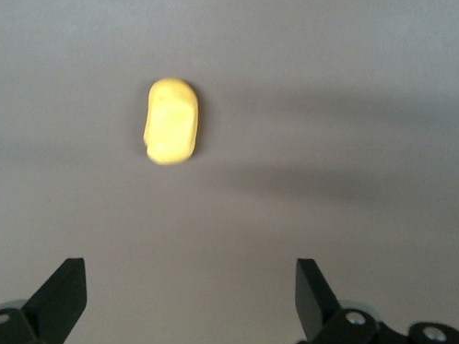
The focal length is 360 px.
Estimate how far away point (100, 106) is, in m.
0.419
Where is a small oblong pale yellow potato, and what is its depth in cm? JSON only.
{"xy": [172, 105], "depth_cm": 36.9}
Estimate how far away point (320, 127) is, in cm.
40.5
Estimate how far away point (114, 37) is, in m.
0.398
